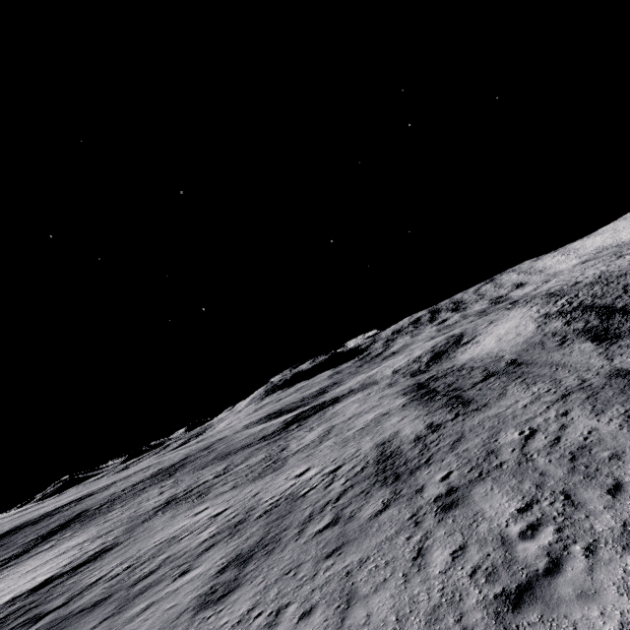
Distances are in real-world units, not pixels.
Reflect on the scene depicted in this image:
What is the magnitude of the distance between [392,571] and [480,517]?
2908 mm

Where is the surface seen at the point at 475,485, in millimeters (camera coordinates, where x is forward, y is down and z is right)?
(10547, 5718, 5389)

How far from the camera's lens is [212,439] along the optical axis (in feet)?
231

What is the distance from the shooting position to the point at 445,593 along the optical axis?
6797mm

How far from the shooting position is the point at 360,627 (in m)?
6.83

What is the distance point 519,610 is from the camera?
18.9ft

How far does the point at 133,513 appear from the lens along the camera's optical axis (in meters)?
29.6

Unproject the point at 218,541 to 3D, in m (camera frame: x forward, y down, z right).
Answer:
(15.27, 11.00, -4.70)

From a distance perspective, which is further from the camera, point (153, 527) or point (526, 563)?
point (153, 527)

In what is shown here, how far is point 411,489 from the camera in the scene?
39.8 ft

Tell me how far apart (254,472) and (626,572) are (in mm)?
24145

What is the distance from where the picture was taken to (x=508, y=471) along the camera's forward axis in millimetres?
10602

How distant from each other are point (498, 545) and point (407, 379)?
34.2 metres

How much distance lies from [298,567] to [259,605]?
5.10ft

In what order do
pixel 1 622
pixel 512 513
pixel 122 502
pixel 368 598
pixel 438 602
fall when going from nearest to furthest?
pixel 438 602 < pixel 368 598 < pixel 512 513 < pixel 1 622 < pixel 122 502

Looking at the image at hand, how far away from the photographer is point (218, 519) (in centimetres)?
1858

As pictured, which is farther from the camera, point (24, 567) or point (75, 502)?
point (75, 502)

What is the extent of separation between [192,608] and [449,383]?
77.2 feet

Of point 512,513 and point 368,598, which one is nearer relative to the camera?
point 368,598

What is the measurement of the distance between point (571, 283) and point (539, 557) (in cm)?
5831

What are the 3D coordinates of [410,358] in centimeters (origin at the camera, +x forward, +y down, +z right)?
(5516, 767, 1681)

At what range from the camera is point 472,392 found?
72.9ft

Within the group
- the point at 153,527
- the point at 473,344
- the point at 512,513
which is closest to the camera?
the point at 512,513
